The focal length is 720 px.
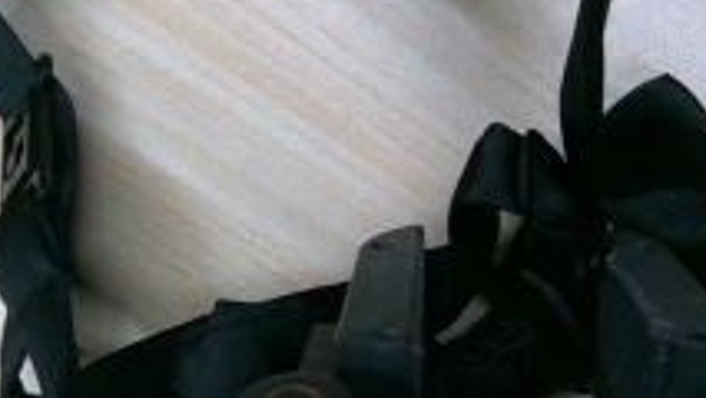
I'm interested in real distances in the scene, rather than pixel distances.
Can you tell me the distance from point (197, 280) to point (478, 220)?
1.97 inches

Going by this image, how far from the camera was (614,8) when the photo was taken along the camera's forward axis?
115 mm

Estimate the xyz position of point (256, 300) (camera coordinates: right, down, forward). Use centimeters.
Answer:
(-1.5, 1.6, 11.6)

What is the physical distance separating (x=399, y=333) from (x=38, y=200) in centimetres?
5.2

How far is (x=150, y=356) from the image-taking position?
0.316 feet

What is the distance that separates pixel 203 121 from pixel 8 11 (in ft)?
0.12

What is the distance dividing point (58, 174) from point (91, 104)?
0.03 meters

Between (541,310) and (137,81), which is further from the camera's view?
(137,81)

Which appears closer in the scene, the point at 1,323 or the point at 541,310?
the point at 541,310

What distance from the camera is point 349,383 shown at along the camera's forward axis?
0.241ft

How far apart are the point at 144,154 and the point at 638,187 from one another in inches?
3.06

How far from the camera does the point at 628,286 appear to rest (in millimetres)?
78

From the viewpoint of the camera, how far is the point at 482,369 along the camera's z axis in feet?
0.30

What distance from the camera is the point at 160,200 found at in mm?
122

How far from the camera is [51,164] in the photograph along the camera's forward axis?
0.10 meters

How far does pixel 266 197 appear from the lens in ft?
0.39

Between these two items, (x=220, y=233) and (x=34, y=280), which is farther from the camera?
(x=220, y=233)

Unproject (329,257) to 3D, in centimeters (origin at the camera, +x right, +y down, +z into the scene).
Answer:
(-0.3, 0.9, 11.7)

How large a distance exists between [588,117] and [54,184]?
7.1 centimetres

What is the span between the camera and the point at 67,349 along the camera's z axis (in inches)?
3.83

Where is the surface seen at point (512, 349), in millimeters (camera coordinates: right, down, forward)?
(21, 20, 91)
